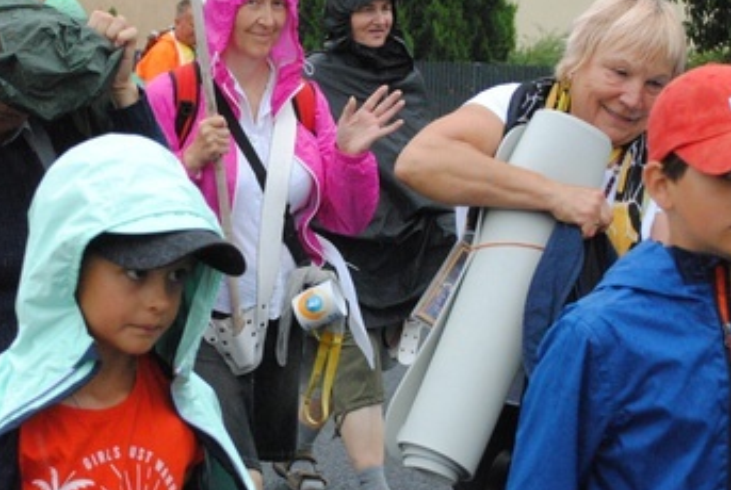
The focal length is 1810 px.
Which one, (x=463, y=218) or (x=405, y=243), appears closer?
(x=463, y=218)

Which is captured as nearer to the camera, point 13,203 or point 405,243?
point 13,203

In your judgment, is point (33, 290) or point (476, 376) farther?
point (476, 376)

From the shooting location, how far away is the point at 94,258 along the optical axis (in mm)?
2847

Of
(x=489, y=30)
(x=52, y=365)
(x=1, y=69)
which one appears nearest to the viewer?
(x=52, y=365)

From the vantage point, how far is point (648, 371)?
2.95m

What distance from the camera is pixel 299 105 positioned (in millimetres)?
5234

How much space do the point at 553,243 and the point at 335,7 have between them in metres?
3.90

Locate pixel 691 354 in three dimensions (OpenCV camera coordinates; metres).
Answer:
(0.52, 0.18, 2.95)

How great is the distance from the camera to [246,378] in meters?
4.81

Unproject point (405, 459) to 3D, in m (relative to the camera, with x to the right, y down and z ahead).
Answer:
(0.08, 0.42, 3.59)

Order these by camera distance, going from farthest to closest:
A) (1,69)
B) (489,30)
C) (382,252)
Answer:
(489,30) → (382,252) → (1,69)

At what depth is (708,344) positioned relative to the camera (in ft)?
9.73

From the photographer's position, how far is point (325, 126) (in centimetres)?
528

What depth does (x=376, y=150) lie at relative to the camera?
708cm

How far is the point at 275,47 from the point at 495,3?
20.5 m

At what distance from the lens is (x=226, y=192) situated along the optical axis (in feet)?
15.4

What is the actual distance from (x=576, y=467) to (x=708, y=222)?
0.46 m

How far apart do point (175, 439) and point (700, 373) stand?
0.85 meters

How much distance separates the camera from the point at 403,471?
7.58 metres

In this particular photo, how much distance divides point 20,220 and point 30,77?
1.09 ft

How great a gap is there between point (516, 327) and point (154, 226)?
103 centimetres

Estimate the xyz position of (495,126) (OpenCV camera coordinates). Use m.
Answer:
(0.27, -0.25, 3.81)
